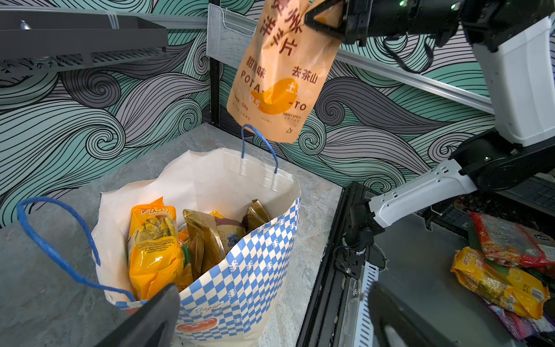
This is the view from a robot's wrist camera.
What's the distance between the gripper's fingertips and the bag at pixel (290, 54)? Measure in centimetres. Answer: 34.3 cm
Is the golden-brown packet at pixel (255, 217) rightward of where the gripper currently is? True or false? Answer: false
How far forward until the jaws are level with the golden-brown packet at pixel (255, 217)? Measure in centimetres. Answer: 29.0 cm
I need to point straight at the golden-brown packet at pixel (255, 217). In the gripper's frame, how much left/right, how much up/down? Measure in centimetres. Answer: 3.5 cm left, then 17.9 cm down
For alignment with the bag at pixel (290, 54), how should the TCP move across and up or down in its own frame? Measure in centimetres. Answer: 3.3 cm right, then 11.5 cm up
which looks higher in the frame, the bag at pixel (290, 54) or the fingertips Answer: the bag at pixel (290, 54)
